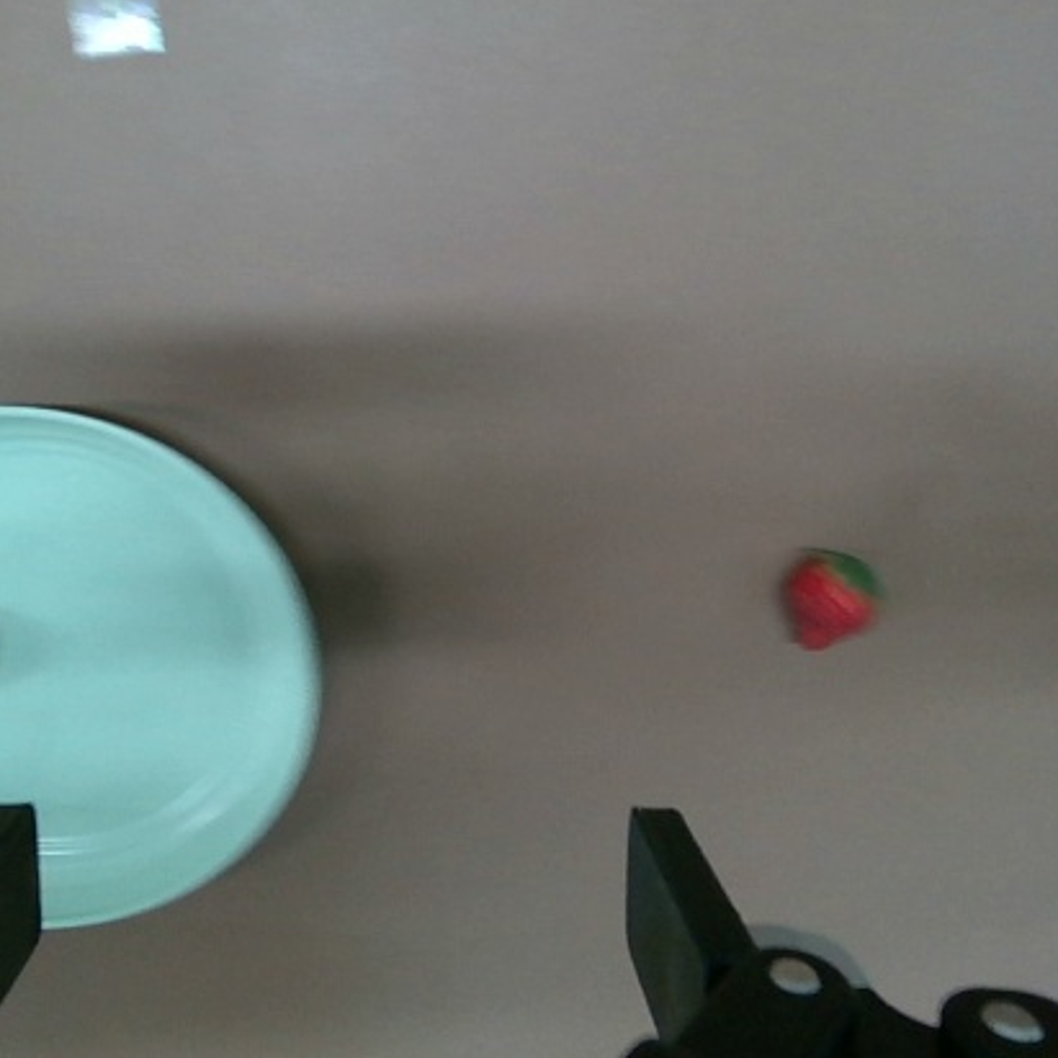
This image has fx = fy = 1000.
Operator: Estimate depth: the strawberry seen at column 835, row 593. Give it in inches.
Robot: approx. 14.5 inches
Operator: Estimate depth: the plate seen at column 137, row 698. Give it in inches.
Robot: approx. 14.6 inches
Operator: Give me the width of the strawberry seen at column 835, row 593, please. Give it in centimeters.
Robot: approx. 3.5 centimeters
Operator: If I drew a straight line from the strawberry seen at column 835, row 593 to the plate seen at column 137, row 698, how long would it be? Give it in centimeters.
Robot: approx. 26.2 centimeters
